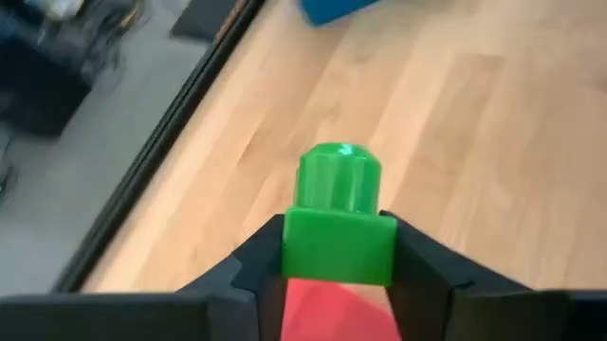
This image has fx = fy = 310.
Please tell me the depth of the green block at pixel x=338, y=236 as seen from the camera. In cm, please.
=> approximately 8.4 cm
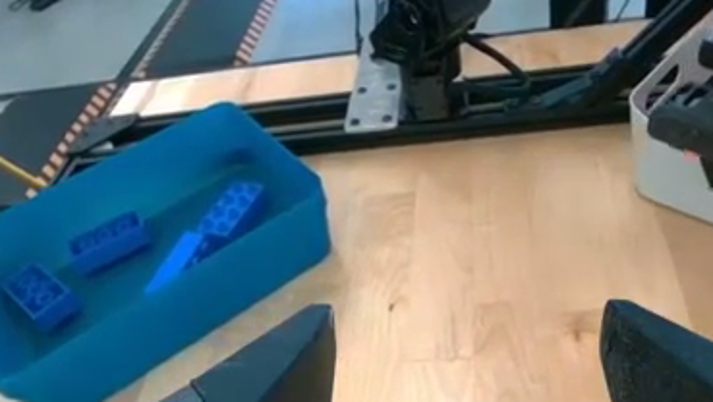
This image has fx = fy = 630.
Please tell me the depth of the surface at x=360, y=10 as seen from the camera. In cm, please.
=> approximately 280.9 cm
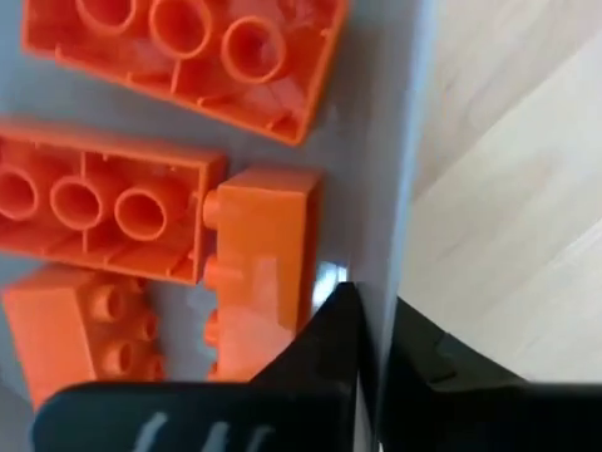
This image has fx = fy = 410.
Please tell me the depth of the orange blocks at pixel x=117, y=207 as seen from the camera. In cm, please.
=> approximately 10.3 cm
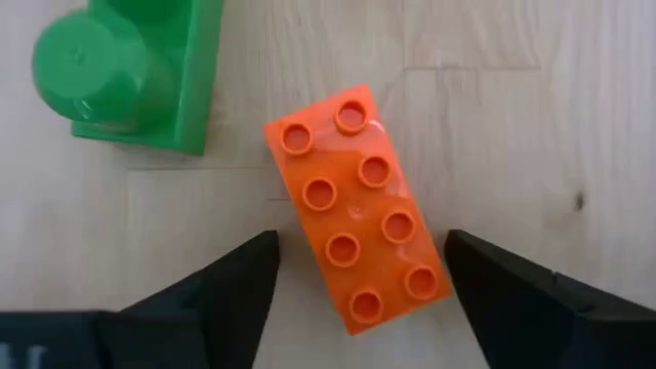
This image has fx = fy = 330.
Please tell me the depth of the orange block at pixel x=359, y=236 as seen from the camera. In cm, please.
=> approximately 8.4 cm
